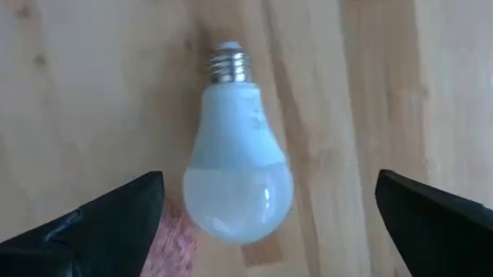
<question>Along the gripper's pointing direction, how far is the fingertip plane from the lightbulb at column 238, row 160?</question>
<answer>36 millimeters</answer>
<question>Is the pointing axis of your fingers within 30 millimeters of the lightbulb at column 238, row 160? True or false?</question>
<answer>True</answer>
